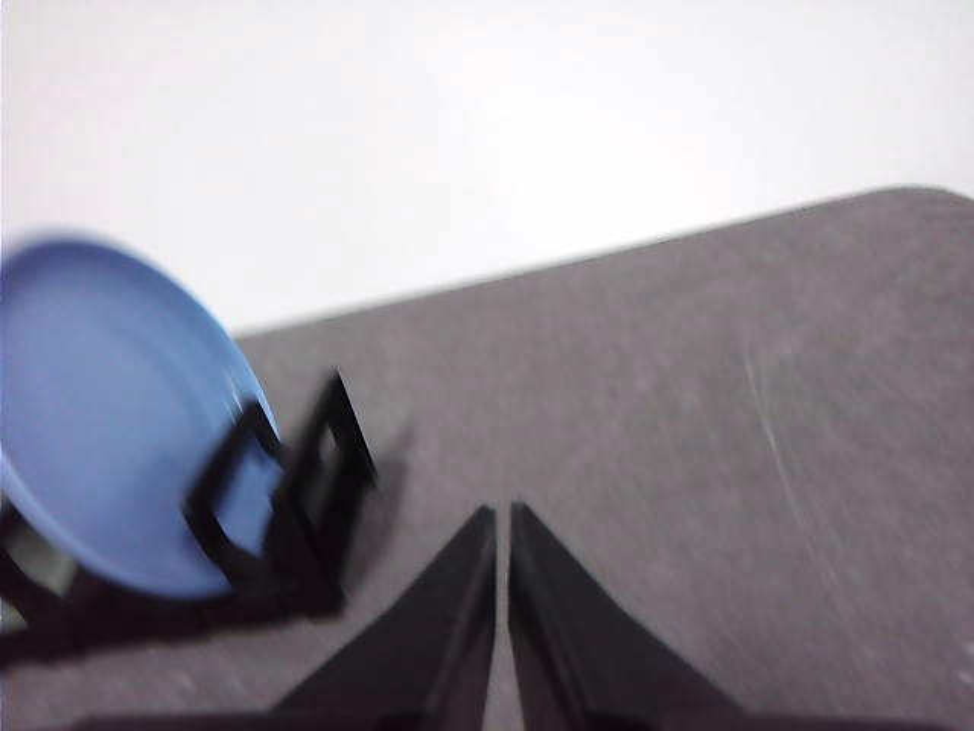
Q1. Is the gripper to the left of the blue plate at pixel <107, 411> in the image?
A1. no

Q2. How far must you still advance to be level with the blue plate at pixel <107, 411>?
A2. 22.9 centimetres from the fingertips.

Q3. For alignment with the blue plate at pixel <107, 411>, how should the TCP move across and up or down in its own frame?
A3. Go 20.9 centimetres to the left and 8.5 centimetres down.

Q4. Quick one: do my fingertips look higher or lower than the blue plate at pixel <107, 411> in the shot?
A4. The fingertips are lower in the shot.

